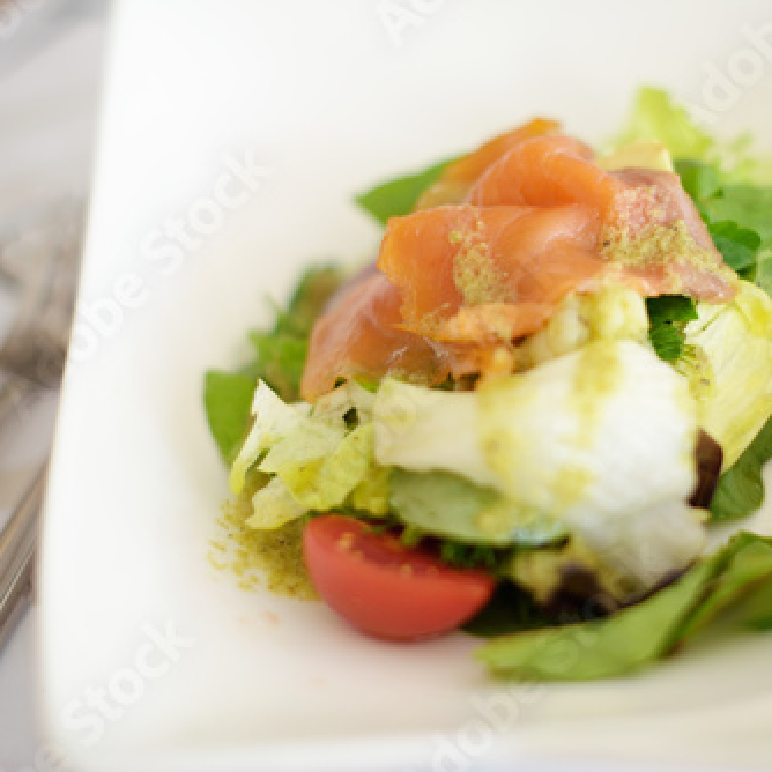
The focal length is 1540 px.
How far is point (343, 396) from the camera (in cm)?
29.7
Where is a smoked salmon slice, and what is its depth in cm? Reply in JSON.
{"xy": [511, 262], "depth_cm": 28.9}
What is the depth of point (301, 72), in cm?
38.8
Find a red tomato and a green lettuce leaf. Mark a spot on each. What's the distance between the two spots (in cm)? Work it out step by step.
Red tomato: pixel (389, 581), depth ≈ 26.2 cm
Green lettuce leaf: pixel (745, 579), depth ≈ 24.9 cm
Gap across the image ≈ 5.8 cm
Depth gap = 26.2 − 24.9 = 1.3 cm
Straight-line distance = √(gap across the image² + depth gap²) = √(5.8² + 1.3²) = 5.9 cm
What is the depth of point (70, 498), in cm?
27.2
